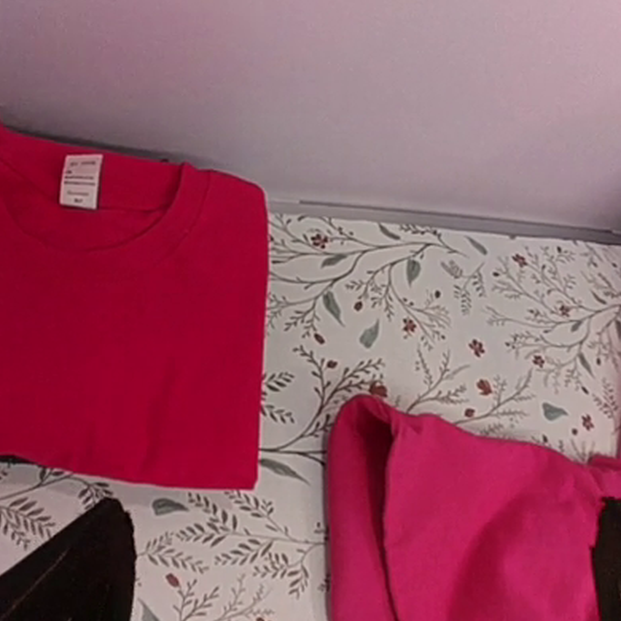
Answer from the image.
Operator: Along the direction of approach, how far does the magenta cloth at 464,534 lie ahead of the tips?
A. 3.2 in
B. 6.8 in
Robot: B.
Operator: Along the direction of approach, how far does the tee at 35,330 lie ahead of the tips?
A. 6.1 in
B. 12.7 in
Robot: A.
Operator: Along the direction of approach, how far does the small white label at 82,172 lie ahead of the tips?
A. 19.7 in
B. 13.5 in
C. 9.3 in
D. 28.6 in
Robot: C.
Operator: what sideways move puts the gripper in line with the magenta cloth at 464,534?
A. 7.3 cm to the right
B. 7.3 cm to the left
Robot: A.
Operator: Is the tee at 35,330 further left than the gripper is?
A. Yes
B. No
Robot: A.
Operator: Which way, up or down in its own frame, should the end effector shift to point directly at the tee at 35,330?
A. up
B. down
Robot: B.
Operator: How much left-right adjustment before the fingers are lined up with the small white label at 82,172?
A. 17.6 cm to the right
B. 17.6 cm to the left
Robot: B.
